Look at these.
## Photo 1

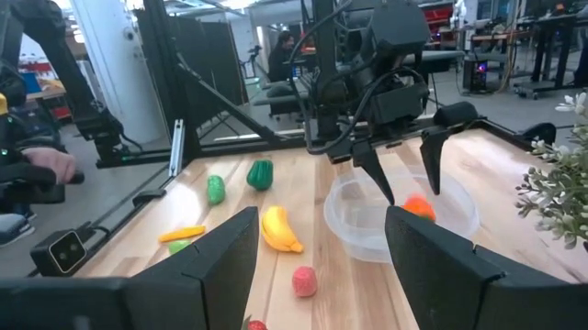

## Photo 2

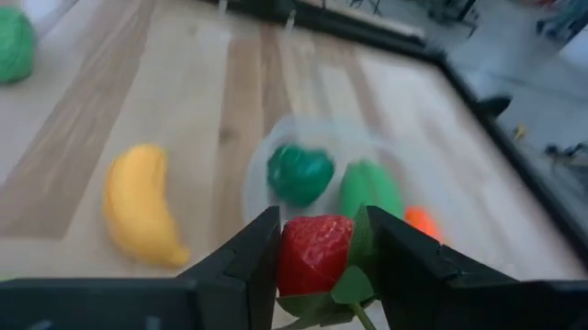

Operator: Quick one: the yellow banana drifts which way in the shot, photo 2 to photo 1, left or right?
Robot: right
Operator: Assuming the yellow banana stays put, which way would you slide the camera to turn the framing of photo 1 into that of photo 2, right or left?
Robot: right
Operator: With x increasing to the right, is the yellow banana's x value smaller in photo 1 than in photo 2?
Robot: no
